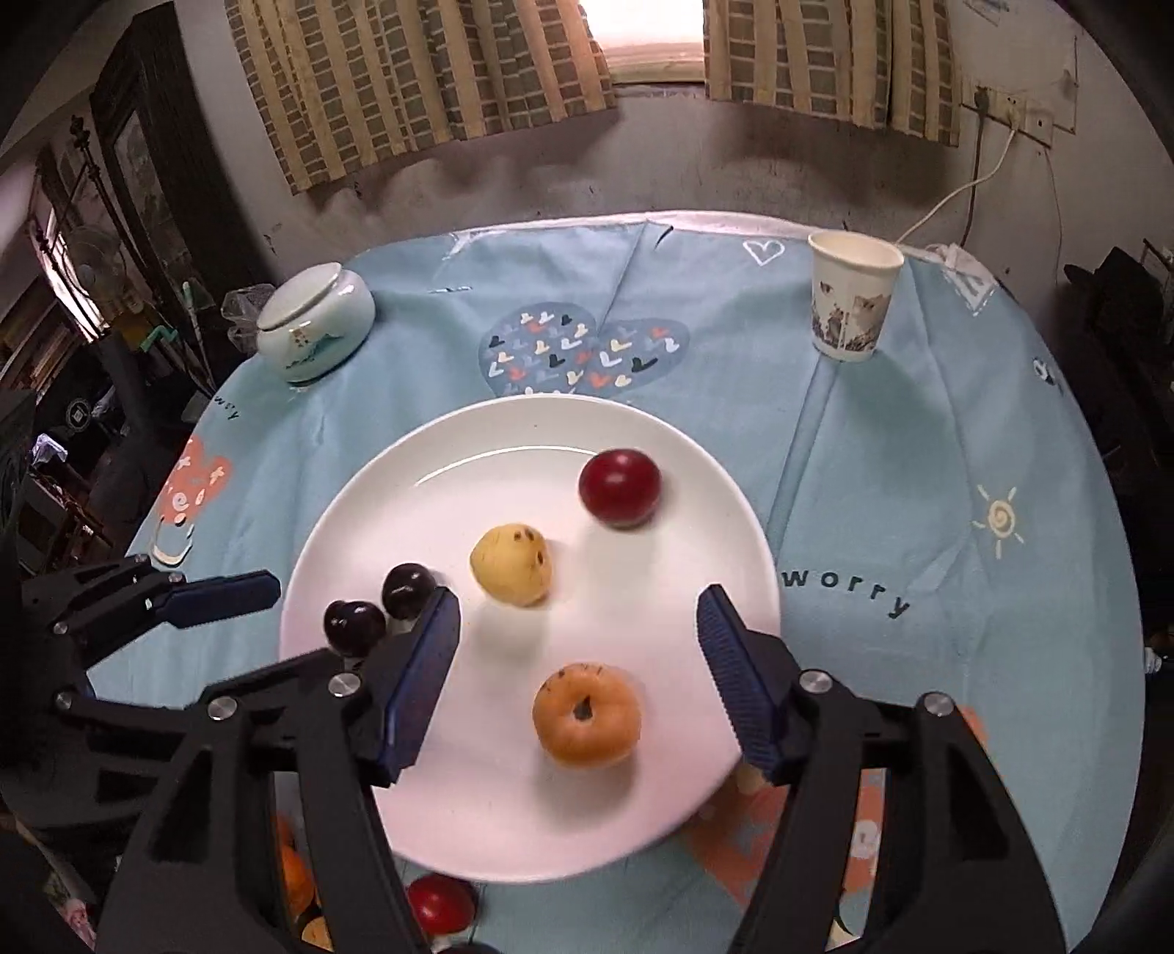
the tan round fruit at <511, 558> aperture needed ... 3.8 cm
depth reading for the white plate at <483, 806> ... 16.0 cm
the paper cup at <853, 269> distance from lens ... 22.6 cm
